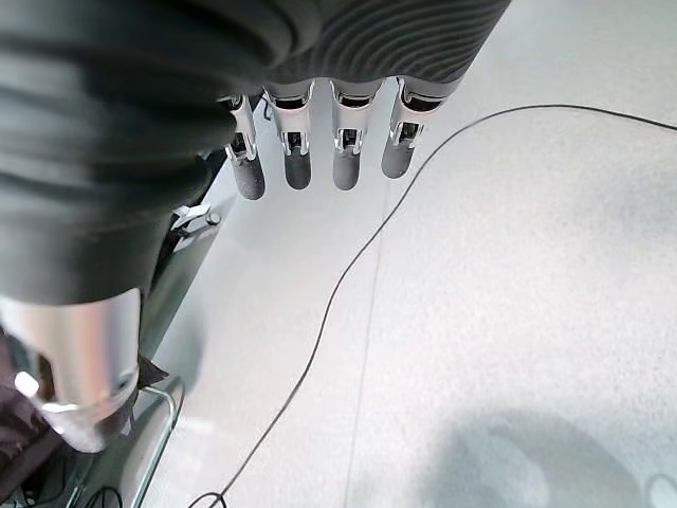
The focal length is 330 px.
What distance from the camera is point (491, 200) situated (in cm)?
61.8

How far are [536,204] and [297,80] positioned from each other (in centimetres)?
60.2

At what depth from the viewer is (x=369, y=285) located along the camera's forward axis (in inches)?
27.05

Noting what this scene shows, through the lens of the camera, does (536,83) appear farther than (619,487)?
Yes

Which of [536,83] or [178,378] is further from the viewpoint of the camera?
[178,378]

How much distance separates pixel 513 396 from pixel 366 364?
0.23m

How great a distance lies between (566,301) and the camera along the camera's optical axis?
460 millimetres

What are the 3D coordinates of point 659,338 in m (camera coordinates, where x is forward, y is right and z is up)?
(0.381, 0.387, -0.080)

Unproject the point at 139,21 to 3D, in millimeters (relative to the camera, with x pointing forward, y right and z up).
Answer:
(37, -20, 27)

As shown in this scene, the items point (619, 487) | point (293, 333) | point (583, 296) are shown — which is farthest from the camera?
point (293, 333)

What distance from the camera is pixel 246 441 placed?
0.67m

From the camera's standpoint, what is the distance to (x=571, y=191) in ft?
1.78

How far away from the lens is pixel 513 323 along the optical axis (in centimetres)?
48.4

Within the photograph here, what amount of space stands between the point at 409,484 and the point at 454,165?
60.4 centimetres

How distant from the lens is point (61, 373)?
4.9 centimetres

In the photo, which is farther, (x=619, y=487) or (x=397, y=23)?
(x=619, y=487)

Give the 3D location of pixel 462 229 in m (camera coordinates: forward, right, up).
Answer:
(0.621, 0.260, 0.073)

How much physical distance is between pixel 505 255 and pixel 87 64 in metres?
0.60

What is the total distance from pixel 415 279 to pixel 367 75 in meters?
0.57

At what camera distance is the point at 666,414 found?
13.47 inches

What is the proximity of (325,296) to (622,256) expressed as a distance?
1.642ft

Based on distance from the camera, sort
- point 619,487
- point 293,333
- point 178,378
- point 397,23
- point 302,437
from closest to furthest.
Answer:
point 397,23
point 619,487
point 302,437
point 293,333
point 178,378

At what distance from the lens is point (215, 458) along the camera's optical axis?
70.2 centimetres
